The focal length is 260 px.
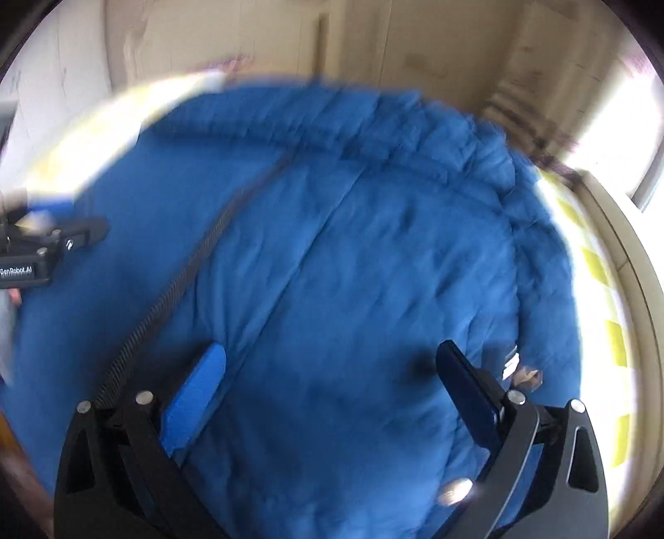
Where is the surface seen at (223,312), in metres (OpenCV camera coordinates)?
(-0.049, 0.018, 0.106)

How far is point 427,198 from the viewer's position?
0.162m

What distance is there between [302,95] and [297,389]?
0.824ft

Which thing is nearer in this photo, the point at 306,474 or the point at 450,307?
the point at 306,474

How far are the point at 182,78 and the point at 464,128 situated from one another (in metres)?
0.541

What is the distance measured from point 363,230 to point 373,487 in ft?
0.401

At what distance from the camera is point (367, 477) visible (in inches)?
2.73

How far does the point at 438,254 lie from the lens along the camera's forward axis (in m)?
0.133

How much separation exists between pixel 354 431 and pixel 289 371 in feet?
0.115

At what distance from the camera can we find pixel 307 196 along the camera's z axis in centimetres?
15.1

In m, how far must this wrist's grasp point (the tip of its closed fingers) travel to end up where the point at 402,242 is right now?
0.065

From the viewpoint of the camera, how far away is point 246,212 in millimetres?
137

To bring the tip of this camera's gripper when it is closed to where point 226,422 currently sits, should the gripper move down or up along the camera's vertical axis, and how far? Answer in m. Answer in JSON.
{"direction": "down", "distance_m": 0.025}

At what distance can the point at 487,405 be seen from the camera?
62 millimetres

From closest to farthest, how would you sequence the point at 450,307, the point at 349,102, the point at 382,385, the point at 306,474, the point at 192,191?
1. the point at 306,474
2. the point at 382,385
3. the point at 450,307
4. the point at 192,191
5. the point at 349,102

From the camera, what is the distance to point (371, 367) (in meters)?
0.097

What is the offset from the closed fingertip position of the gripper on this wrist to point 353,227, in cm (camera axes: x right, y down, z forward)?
(1.0, -6.1, 0.8)

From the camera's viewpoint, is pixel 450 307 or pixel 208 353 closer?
pixel 208 353

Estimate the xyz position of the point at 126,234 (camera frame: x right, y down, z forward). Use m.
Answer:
(-0.127, -0.023, 0.119)

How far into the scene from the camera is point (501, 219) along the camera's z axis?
158 mm

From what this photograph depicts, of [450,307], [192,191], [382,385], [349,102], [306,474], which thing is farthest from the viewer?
[349,102]

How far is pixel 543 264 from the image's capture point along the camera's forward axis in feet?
0.438

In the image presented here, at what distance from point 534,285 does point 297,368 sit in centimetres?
14.7

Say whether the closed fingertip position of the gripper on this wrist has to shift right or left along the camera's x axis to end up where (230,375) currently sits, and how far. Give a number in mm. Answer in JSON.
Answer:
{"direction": "left", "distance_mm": 44}

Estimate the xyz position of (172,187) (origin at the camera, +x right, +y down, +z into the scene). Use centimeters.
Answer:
(-11.2, -5.9, 14.7)

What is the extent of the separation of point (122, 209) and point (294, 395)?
167 millimetres

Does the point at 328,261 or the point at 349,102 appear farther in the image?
the point at 349,102
